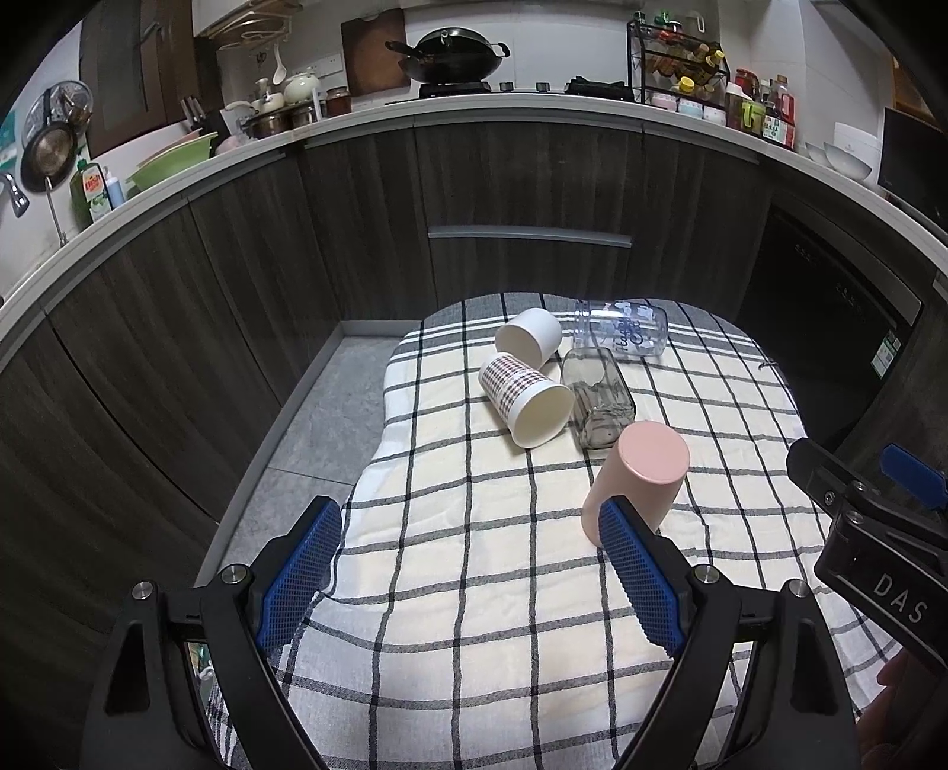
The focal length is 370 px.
> Which half of the photo should I crop off to remove the pink cup at 646,466, right or left?
right
> With only the camera's flash lighting them and equally reflective surfaces, which should I tell someone will look dimmer, the white paper cup at 531,404 or the pink cup at 646,466?
the white paper cup
> Would the white paper cup at 531,404 lead if the white paper cup at 531,404 and the pink cup at 646,466 got reeled in toward the camera together?
no
